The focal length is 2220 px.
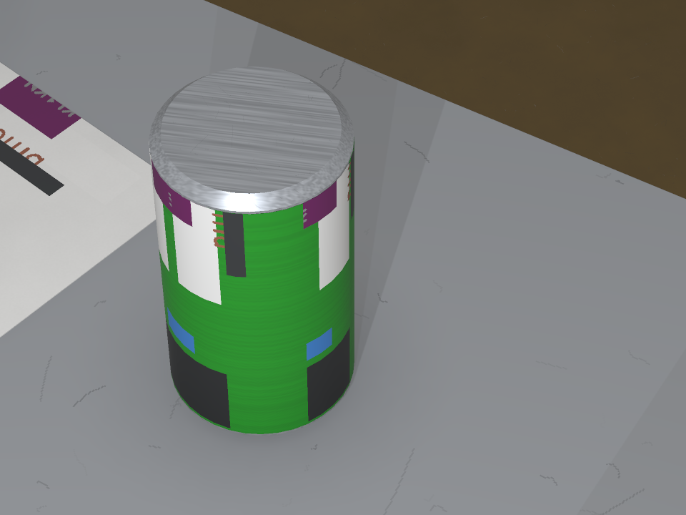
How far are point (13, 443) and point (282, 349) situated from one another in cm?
10.8

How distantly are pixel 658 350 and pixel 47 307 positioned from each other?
0.739ft

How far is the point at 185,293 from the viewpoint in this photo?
0.734m

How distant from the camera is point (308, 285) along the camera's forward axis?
28.56 inches

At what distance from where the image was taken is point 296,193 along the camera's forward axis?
0.694m

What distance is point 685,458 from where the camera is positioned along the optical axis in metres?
0.774

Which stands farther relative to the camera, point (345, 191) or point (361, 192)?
point (361, 192)

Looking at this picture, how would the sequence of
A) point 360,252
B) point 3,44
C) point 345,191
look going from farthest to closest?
point 3,44 → point 360,252 → point 345,191

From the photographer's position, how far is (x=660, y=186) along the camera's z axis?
1.861m

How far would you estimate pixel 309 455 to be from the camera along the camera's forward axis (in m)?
0.775

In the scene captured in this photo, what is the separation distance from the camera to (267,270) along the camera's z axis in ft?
2.337

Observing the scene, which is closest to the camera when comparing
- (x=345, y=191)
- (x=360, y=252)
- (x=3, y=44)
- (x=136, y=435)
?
(x=345, y=191)

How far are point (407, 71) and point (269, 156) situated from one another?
1.264 m

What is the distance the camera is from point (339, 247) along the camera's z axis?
727 mm

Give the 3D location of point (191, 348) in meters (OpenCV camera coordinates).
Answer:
(-0.051, 0.031, 0.754)

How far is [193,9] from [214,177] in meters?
0.250

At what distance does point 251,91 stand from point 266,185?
0.043m

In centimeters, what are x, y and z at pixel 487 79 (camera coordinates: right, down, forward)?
(12.7, -15.6, 194.9)

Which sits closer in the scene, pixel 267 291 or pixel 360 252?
pixel 267 291

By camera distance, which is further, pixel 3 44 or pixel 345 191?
pixel 3 44

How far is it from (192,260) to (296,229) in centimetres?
3.8

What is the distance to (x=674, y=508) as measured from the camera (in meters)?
0.759

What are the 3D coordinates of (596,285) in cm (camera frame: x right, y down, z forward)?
(9.5, 1.0, 82.8)
